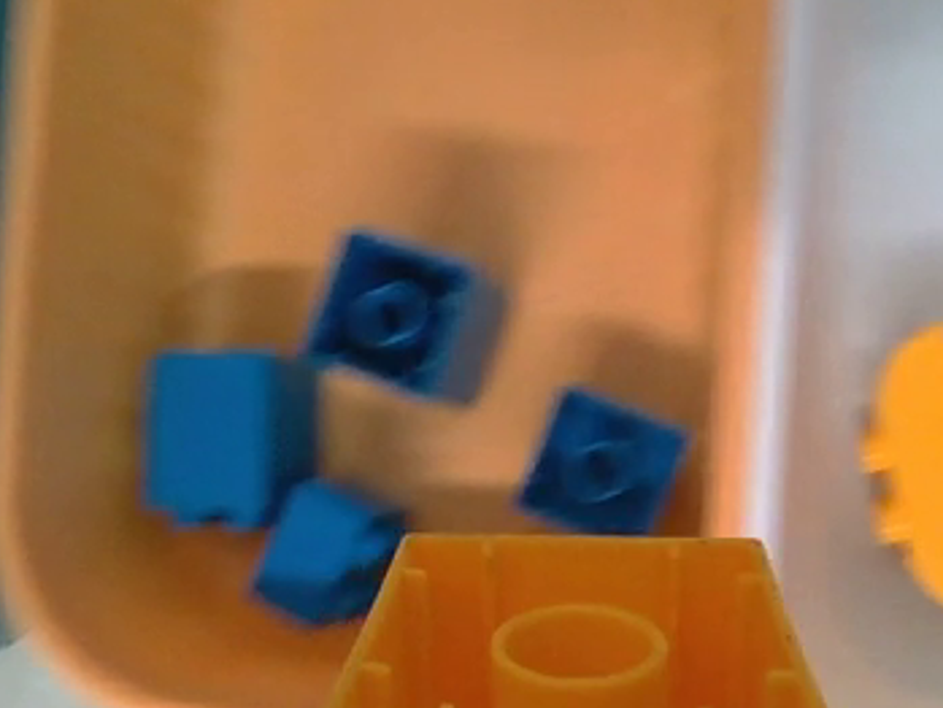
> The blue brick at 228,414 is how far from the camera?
0.255 m.
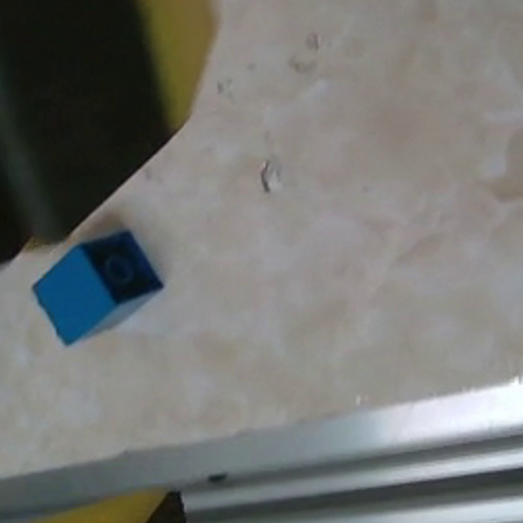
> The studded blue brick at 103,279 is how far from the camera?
0.351 m.
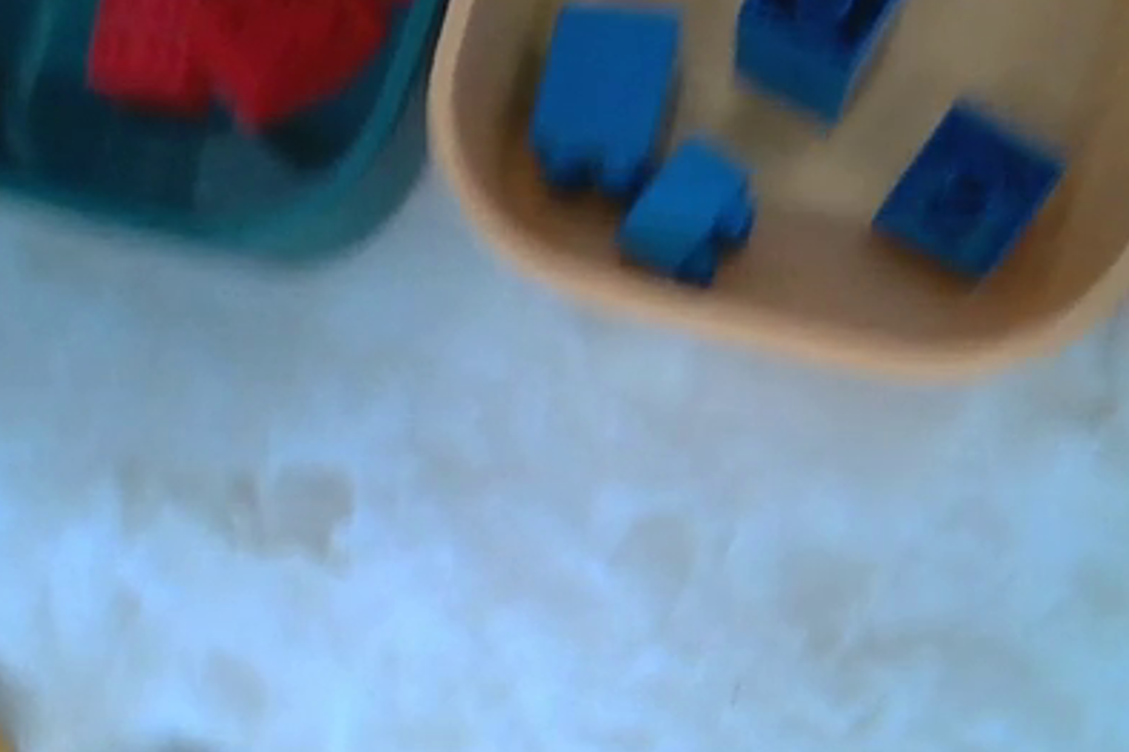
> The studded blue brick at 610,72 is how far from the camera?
0.287 m.
